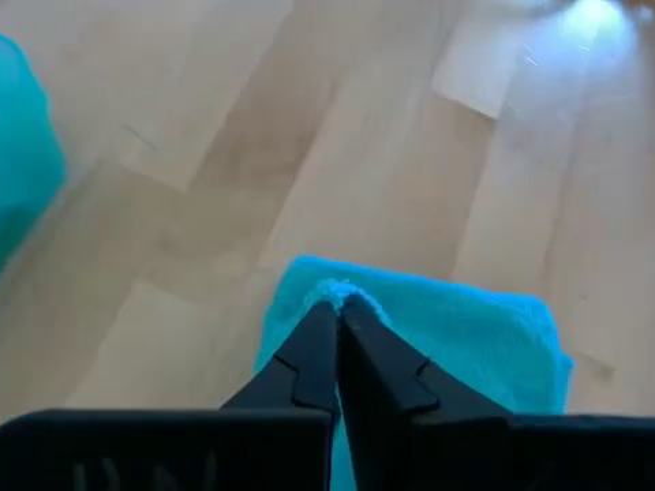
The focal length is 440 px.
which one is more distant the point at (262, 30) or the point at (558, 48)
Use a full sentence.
Given the point at (262, 30) and the point at (558, 48), the farther one from the lens is the point at (558, 48).

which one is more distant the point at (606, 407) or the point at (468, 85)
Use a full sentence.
Given the point at (606, 407) and the point at (468, 85), the farther one from the lens is the point at (468, 85).

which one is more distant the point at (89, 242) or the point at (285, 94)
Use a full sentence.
Given the point at (89, 242) and the point at (285, 94), the farther one from the lens is the point at (285, 94).

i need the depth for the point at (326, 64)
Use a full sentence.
From the lens, the point at (326, 64) is about 259 mm away.

